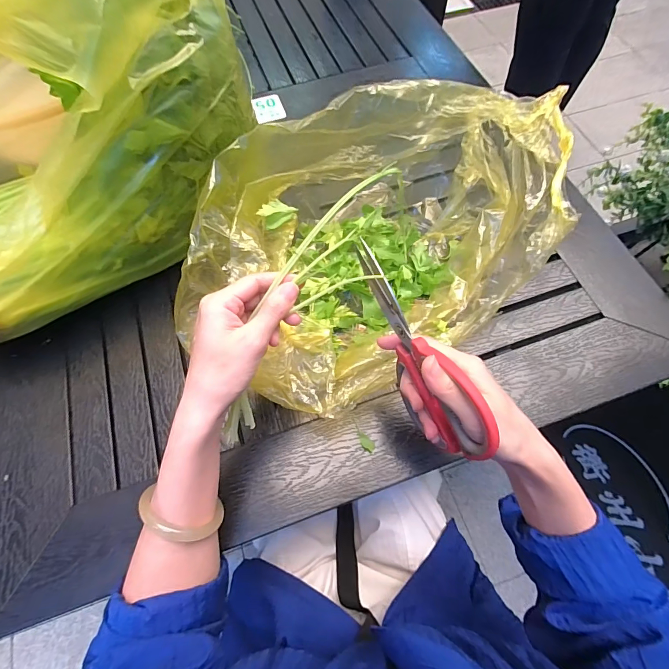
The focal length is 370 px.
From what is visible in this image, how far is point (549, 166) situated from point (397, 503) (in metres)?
0.484

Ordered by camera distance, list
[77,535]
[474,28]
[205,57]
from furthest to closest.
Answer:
[474,28], [77,535], [205,57]

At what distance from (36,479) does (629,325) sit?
0.677 m

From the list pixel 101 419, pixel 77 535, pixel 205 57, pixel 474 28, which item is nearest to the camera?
pixel 205 57

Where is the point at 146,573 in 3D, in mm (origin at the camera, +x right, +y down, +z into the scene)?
(-144, 183, 280)

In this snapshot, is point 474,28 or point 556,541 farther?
point 474,28

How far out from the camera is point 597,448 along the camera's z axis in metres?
0.752

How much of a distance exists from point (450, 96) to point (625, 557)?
452mm

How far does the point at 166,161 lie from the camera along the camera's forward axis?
1.156 feet

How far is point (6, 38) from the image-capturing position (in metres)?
0.284

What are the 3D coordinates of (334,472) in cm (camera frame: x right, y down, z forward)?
(0.0, 14.2, 37.7)

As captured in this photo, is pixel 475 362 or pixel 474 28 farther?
pixel 474 28

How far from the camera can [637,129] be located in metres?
0.620

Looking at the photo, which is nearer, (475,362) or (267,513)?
(475,362)

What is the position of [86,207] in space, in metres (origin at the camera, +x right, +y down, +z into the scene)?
(-0.230, -0.118, 0.340)

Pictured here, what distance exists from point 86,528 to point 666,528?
89.7 cm

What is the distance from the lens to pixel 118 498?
367mm

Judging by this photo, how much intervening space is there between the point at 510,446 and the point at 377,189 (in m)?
0.369

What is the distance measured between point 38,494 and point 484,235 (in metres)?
0.529

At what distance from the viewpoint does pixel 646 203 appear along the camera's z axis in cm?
53.5

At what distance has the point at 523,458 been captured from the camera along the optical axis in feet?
0.858

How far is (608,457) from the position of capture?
73.5 centimetres

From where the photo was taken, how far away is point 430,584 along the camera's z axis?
1.585ft
